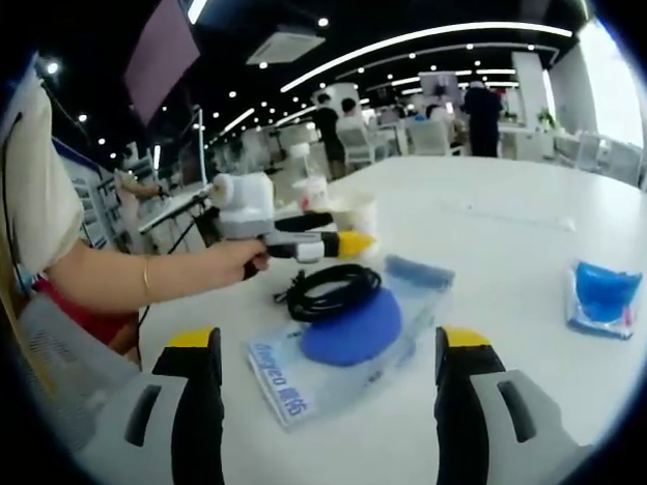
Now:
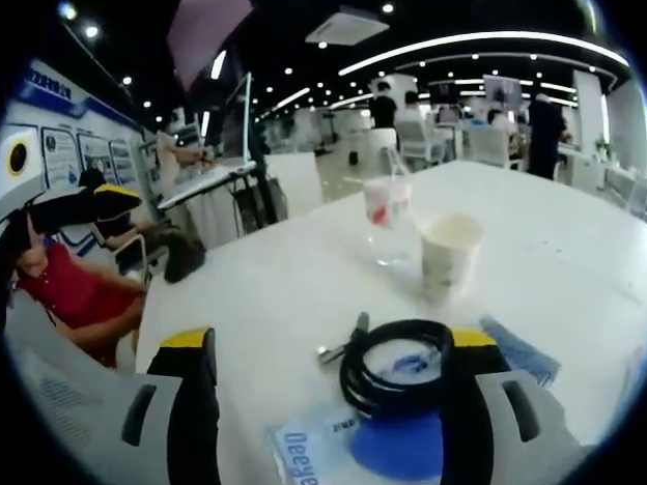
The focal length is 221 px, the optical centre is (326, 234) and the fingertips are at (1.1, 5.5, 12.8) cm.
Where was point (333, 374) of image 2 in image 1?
[285, 308]
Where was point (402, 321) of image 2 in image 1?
[329, 268]
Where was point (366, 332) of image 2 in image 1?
[303, 278]
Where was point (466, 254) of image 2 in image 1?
[361, 213]
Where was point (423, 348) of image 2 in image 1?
[347, 282]
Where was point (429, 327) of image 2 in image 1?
[350, 269]
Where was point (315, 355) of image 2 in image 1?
[272, 301]
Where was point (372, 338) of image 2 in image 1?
[309, 282]
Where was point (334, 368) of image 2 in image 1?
[284, 303]
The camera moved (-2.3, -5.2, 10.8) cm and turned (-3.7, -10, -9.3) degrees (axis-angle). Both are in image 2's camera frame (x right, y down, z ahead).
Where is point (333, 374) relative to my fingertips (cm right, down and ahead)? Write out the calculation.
Match in image 1: (285, 308)
Lens distortion: too large to triangulate
Depth by eye ≈ 16.3 cm
Right of the camera ≈ 0.6 cm
Down from the camera ≈ 12.1 cm
Offset = (right, down, depth) - fingertips = (0.6, 12.1, 16.3) - (1.1, 5.5, 12.8) = (-0.5, 6.6, 3.5) cm
Would closing now pinch that exact spot? no
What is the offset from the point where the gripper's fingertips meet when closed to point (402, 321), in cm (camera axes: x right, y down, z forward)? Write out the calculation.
Match in image 1: (329, 268)
Lens distortion: too large to triangulate
Depth by eye ≈ 18.7 cm
Right of the camera ≈ 7.2 cm
Down from the camera ≈ 8.2 cm
Offset = (right, down, depth) - fingertips = (7.2, 8.2, 18.7) - (1.1, 5.5, 12.8) = (6.1, 2.7, 5.9) cm
Would closing now pinch that exact spot? no
